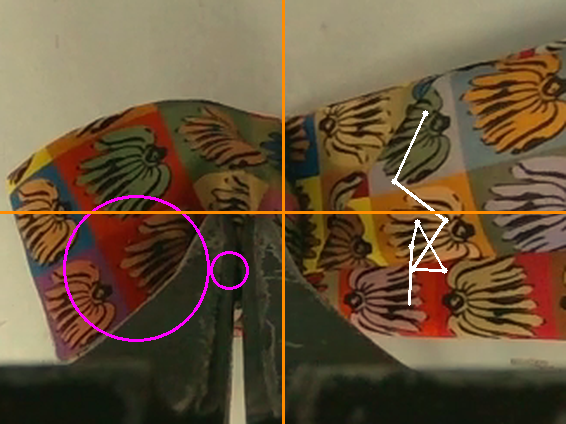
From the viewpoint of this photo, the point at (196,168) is 6 in away.
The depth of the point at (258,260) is 4 in.
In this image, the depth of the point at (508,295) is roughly 6 in.
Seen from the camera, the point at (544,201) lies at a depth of 5 in.
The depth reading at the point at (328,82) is 7 in.
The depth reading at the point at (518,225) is 5 in.
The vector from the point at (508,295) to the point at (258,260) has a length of 2 in.
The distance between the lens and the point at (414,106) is 6 in.
